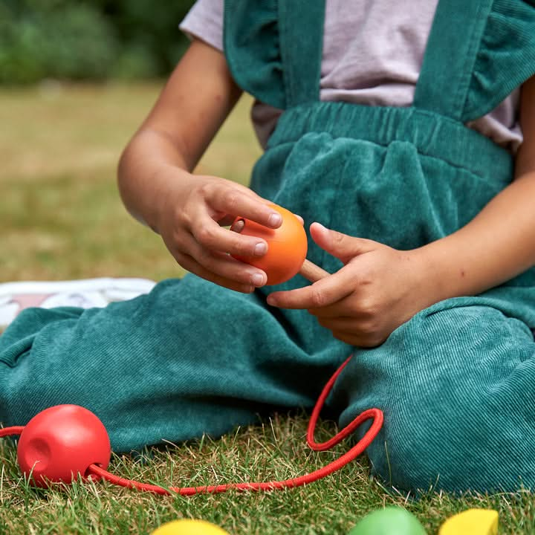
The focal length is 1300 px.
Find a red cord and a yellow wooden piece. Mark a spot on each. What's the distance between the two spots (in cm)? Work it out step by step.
Red cord: at (286, 481), depth ~ 74.8 cm
Yellow wooden piece: at (189, 528), depth ~ 64.8 cm
Gap in the image plane ~ 5.0 cm
Depth gap = 74.8 - 64.8 = 10.0 cm
Straight-line distance = sqrt(gap in the image plane**2 + depth gap**2) = sqrt(5.0**2 + 10.0**2) = 11.2 cm
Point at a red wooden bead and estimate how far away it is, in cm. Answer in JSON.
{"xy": [62, 444], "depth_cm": 76.0}
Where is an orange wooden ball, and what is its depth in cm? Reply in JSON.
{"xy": [279, 247], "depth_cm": 74.3}
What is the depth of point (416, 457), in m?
0.762
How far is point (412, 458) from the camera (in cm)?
76.2
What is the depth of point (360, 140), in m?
0.895
